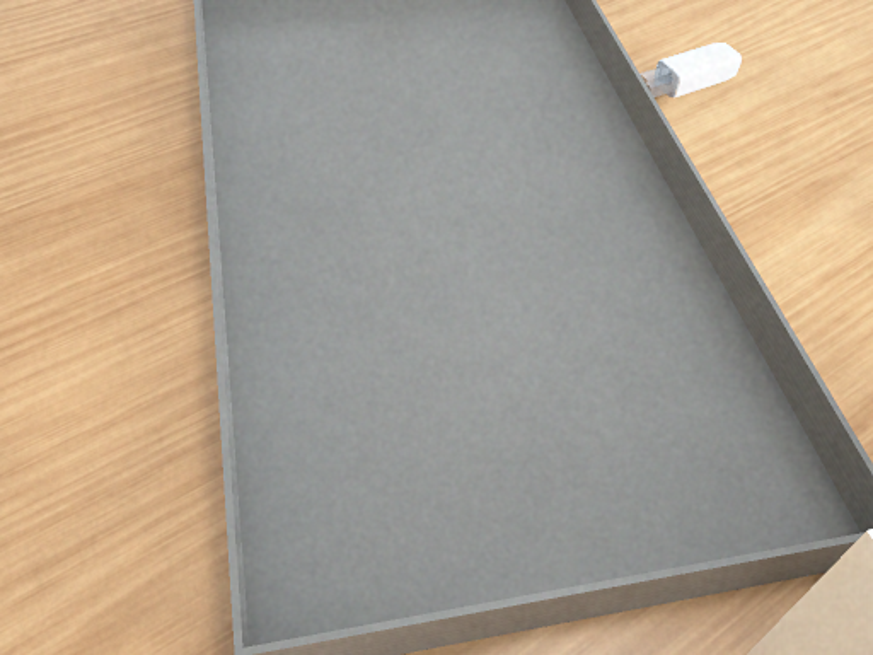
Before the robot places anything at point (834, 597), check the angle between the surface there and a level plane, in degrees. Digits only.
90

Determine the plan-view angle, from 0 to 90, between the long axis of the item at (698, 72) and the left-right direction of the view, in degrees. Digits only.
29

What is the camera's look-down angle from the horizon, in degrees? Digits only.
51

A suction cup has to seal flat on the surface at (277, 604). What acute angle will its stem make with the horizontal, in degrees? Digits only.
90

